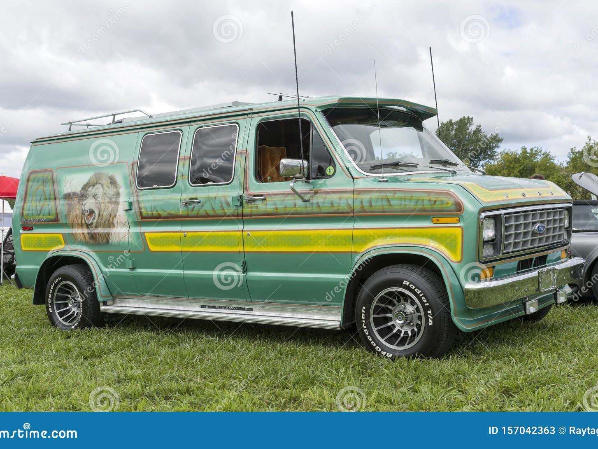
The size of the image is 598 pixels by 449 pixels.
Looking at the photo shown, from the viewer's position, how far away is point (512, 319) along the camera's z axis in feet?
20.6

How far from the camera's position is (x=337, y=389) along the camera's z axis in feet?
14.5

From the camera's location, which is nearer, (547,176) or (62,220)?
(62,220)

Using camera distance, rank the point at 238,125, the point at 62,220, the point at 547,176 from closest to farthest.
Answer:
1. the point at 238,125
2. the point at 62,220
3. the point at 547,176

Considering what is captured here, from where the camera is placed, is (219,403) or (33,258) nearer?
(219,403)

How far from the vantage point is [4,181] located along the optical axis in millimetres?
13266

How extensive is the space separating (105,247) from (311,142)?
2911 millimetres

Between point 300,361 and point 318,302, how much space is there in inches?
24.8

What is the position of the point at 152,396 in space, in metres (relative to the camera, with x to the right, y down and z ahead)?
(-1.10, 1.29, 4.49)

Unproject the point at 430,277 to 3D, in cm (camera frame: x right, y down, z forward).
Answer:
(109, 43, 497)

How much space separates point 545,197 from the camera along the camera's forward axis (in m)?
5.59

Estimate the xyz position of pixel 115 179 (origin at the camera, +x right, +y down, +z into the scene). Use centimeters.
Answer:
(-212, -52, 688)

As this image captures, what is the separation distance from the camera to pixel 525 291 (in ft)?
17.1

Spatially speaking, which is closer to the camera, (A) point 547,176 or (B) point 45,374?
(B) point 45,374

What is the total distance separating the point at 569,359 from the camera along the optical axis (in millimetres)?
4977

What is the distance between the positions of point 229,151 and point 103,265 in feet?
7.25

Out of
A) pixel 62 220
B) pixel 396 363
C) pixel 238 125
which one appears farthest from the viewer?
pixel 62 220

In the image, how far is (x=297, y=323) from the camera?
5.43 meters

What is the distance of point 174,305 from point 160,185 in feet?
4.30

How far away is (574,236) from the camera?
301 inches

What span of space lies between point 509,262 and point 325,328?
6.21 feet

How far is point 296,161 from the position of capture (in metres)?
5.16

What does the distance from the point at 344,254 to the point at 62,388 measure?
8.37 ft
